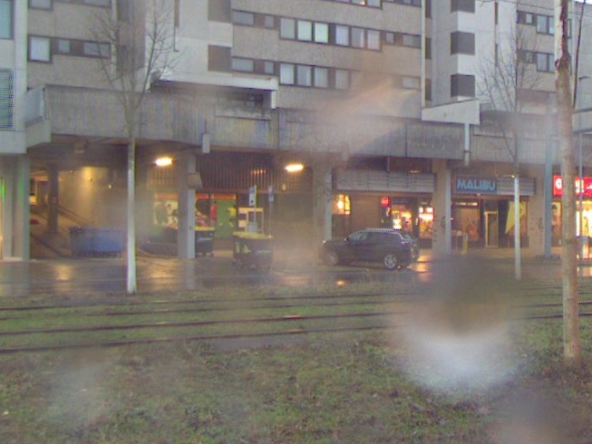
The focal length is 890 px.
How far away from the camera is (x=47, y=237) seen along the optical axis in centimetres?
4442

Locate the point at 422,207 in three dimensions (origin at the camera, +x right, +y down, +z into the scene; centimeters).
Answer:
(850, -93, 5969)

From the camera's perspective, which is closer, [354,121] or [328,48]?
[354,121]

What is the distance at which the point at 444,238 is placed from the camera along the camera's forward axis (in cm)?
4743

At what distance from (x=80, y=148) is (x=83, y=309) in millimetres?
35030

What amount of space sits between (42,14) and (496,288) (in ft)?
126

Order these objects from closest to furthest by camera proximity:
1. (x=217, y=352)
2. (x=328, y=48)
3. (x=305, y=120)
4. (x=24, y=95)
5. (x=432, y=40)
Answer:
(x=217, y=352) < (x=24, y=95) < (x=305, y=120) < (x=328, y=48) < (x=432, y=40)

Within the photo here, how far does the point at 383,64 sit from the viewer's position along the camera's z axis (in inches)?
2345

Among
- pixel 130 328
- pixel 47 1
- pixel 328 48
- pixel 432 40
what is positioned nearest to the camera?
pixel 130 328

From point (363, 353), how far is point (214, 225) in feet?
127

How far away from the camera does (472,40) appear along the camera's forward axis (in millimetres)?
60135

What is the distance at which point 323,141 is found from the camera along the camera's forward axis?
117ft

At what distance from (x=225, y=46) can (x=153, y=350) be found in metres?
43.9

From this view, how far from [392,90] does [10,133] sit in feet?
98.7

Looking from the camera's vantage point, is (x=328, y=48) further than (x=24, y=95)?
Yes

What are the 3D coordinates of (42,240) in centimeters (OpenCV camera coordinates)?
(-1245, 86, 4408)

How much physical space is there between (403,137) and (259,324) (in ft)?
114

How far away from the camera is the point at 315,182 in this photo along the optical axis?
44.3m

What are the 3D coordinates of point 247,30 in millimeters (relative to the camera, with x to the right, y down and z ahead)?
(-2987, -11277, 54523)

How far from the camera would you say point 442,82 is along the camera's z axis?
6023 cm

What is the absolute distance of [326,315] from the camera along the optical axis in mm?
11814

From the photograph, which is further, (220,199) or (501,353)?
(220,199)

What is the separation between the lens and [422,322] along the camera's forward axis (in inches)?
413
